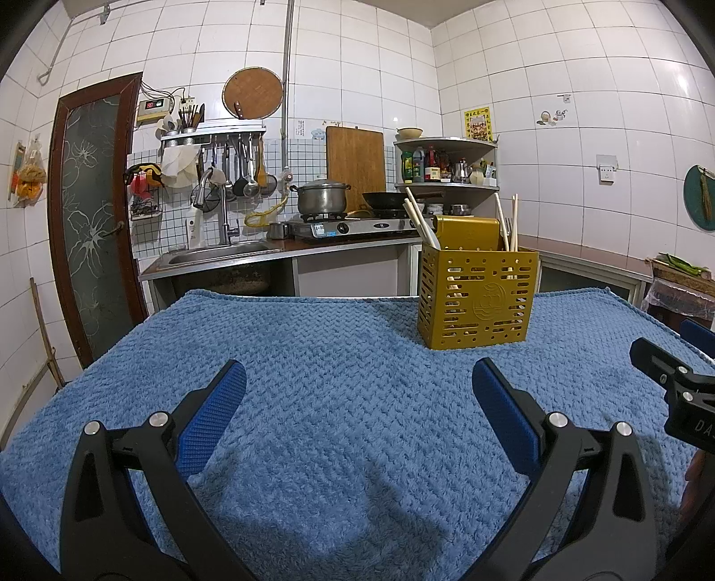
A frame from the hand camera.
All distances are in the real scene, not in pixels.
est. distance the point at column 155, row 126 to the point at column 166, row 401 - 1549 mm
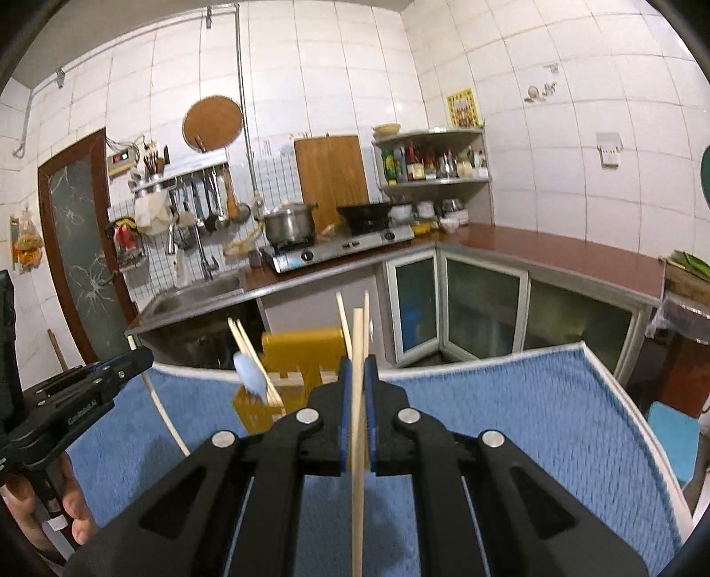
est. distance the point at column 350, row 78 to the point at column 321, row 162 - 693 mm
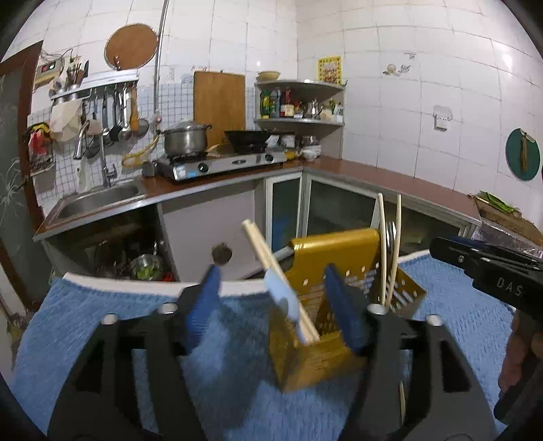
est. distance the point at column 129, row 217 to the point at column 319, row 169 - 1080 mm
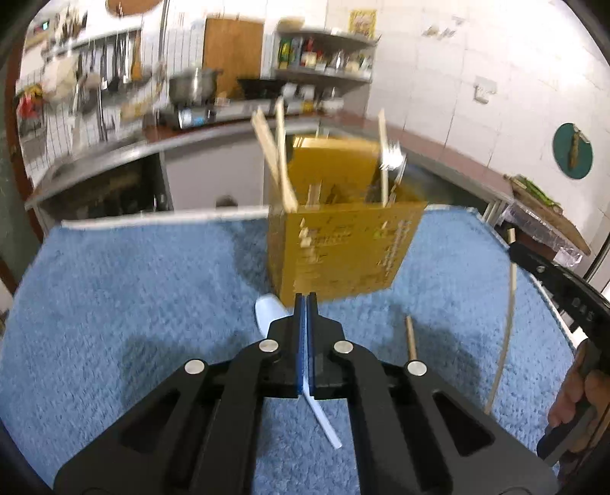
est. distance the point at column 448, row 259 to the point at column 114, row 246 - 562 mm
